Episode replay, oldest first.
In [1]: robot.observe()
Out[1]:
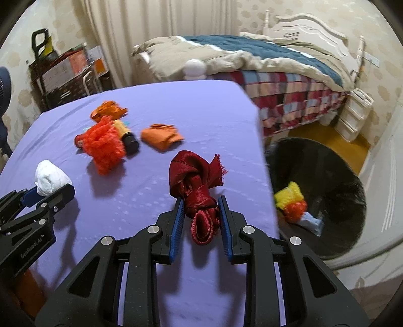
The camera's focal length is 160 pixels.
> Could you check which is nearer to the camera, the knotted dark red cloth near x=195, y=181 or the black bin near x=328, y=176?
the knotted dark red cloth
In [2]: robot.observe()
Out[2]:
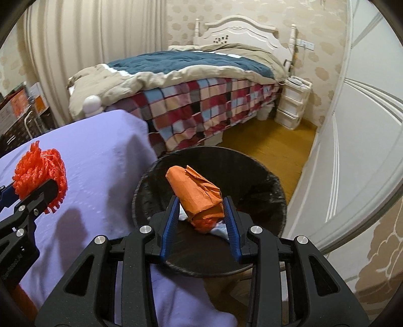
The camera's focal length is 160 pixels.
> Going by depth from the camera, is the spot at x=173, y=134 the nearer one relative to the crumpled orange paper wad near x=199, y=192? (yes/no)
no
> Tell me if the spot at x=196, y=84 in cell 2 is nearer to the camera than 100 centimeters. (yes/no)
yes
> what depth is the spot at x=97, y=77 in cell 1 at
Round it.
116 centimeters
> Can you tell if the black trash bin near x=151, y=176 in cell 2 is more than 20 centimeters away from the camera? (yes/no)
yes
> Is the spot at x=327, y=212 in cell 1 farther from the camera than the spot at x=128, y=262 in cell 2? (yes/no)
yes
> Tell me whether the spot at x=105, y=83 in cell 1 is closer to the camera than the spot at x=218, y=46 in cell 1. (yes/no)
no
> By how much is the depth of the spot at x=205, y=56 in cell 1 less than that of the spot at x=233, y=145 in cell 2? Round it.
87 centimeters
